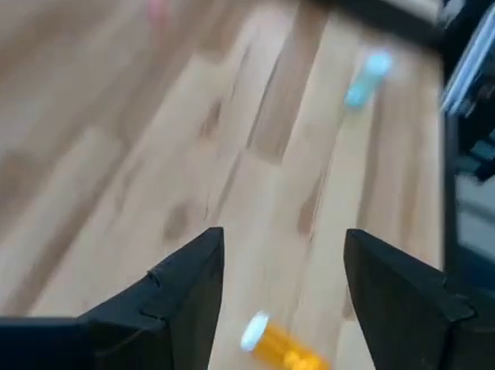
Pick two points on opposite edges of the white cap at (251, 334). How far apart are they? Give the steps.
True size ~ 3.1 cm
Endpoints: (243, 349), (264, 313)
Size in the image = sqrt((264 - 243)**2 + (349 - 313)**2) = 42 px
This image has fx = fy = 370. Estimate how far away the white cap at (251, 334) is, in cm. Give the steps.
Depth = focal length * true size / size in the image = 370 * 3.1 / 42 = 27.3 cm
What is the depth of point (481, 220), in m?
1.592
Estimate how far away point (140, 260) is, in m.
0.284
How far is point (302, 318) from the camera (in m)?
0.297
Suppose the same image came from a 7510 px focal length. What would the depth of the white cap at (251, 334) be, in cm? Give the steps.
Depth = focal length * true size / size in the image = 7510 * 3.1 / 42 = 554.3 cm
